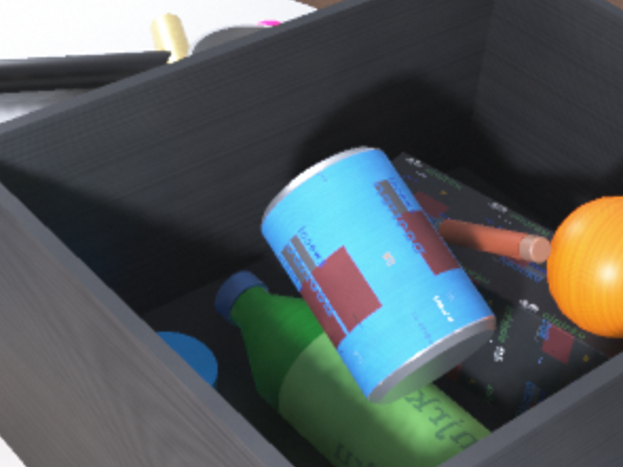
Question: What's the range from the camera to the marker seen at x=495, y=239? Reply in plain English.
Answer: 74.5 centimeters from the camera.

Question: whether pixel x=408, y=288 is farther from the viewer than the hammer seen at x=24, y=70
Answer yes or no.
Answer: no

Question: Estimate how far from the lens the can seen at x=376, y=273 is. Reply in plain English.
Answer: Depth: 67.4 centimeters.

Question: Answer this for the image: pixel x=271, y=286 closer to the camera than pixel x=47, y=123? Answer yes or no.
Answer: no

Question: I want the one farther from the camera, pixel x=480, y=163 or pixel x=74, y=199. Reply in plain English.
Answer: The more distant is pixel x=480, y=163.

